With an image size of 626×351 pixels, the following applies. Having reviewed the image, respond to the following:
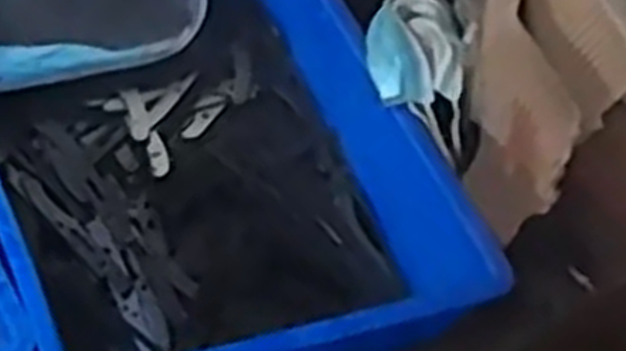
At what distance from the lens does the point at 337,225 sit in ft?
2.749

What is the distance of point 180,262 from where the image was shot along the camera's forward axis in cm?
80.9

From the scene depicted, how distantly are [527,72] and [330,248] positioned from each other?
254 millimetres

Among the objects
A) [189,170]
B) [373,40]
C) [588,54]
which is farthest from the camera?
[189,170]

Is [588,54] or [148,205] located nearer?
[588,54]

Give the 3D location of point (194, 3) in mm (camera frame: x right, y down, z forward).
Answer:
(-92, -134, 860)

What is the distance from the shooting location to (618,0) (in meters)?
0.635

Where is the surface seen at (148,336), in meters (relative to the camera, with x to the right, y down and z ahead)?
(-0.117, 0.114, 0.779)

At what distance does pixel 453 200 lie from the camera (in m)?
0.752

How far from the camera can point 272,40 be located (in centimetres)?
92.5

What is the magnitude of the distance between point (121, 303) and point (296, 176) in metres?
0.169

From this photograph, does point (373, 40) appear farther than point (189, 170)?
No

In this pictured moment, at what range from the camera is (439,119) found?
0.772m

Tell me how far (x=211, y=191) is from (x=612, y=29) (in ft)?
1.148

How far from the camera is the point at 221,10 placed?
895mm

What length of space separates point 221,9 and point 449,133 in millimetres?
240

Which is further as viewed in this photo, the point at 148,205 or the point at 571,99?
the point at 148,205

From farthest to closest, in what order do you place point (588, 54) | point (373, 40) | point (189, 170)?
point (189, 170), point (373, 40), point (588, 54)

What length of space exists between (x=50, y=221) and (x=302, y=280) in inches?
7.42

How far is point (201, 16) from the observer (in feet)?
2.839

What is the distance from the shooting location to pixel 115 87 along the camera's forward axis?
33.84 inches

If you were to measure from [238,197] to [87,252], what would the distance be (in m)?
0.123

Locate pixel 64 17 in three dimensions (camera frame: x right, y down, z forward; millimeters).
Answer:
(-191, -122, 843)
